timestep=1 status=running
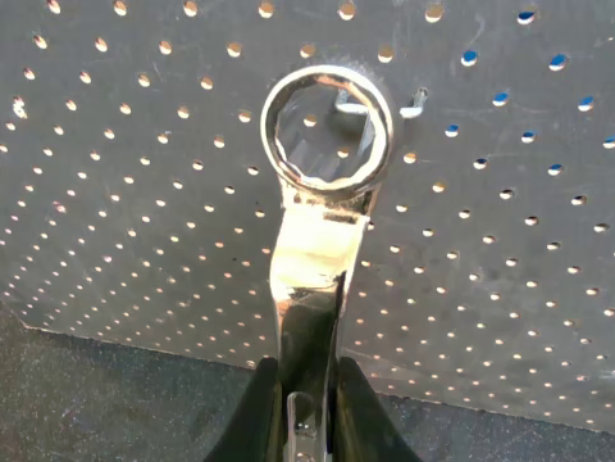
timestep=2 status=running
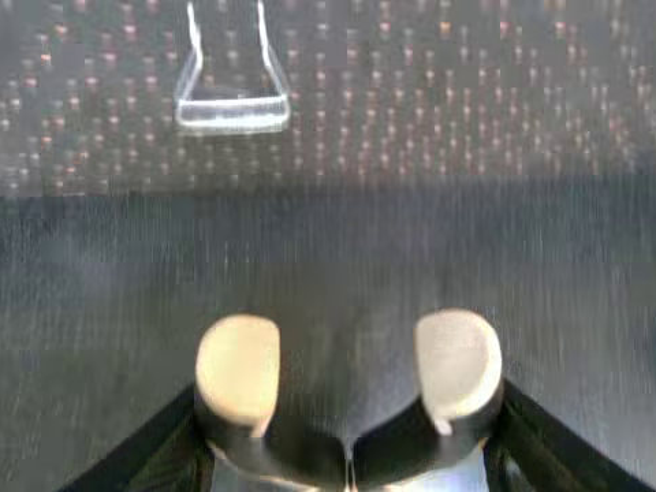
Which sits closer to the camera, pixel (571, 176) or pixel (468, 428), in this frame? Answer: Pixel (468, 428) is closer.
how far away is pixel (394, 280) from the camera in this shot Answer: It's about 27.0 centimeters away.
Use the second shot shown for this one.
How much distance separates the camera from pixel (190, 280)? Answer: It's 26.3 centimeters away.
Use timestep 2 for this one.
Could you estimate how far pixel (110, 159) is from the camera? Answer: It's roughly 25.4 centimeters from the lens.
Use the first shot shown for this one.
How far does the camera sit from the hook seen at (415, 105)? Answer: Its depth is about 14.6 centimeters.
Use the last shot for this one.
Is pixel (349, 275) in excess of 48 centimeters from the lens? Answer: nope
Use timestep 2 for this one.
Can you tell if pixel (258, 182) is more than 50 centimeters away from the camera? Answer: nope
